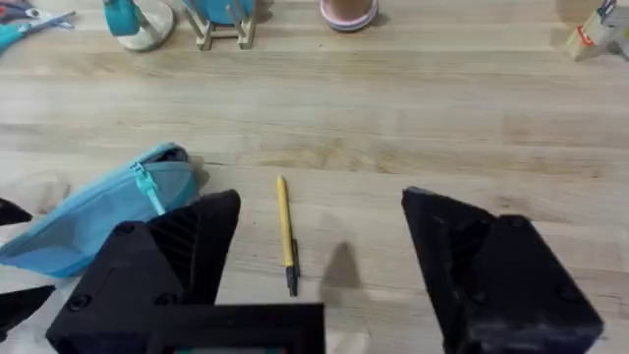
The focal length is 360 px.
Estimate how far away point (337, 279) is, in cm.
40.7
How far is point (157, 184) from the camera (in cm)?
40.3
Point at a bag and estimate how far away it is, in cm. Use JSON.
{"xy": [108, 212], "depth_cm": 41.0}
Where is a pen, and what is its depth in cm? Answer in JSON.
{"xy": [286, 234], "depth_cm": 42.6}
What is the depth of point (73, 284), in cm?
45.8
